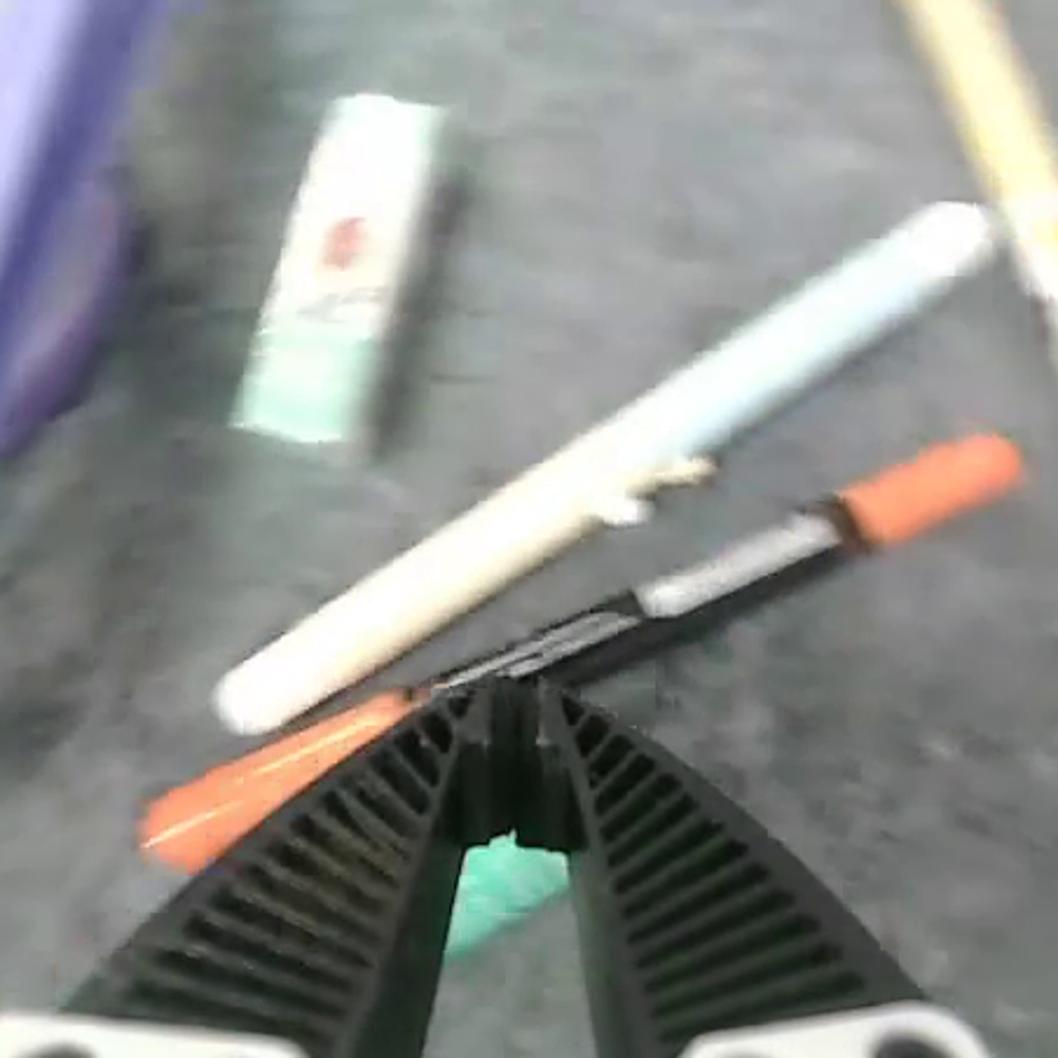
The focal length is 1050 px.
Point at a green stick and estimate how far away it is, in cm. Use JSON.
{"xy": [499, 897], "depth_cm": 14.1}
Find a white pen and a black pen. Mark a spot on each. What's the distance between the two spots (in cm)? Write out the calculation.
White pen: at (605, 478), depth: about 16.3 cm
Black pen: at (733, 569), depth: about 15.8 cm
Offset in the image plane: about 2.4 cm
Depth offset = 16.3 - 15.8 = 0.5 cm
Distance = sqrt(offset in the image plane^2 + depth offset^2) = sqrt(2.4^2 + 0.5^2) = 2.5 cm
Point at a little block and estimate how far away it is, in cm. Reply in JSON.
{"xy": [335, 268], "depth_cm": 16.5}
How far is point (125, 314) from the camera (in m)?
0.184
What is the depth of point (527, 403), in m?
0.176
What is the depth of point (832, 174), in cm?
18.3
